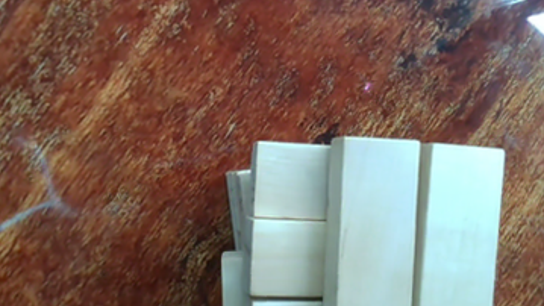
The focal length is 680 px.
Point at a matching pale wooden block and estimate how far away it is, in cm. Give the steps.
Location: (459, 190)
Endpoints: (415, 261), (494, 267)
Size in the image = √((494 - 415)² + (267 - 261)²) = 79 px
Actual size ≈ 2.6 cm
Distance from the camera = focal length · actual size / size in the image = 680 · 2.6 / 79 = 22.4 cm
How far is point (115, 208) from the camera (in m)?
0.301
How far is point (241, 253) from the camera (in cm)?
23.5
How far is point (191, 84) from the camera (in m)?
0.304
